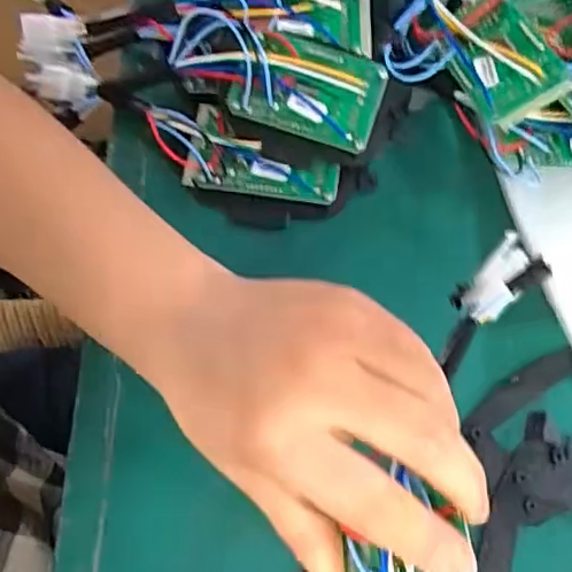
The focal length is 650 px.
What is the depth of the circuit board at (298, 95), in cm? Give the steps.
Edge pixels: (231, 80), (375, 127)
True size ≈ 8.0 cm
Size in the image = √((375 − 231)² + (127 − 80)²) = 151 px
Depth = focal length × true size ÷ size in the image = 650 × 8.0 ÷ 151 = 34.4 cm
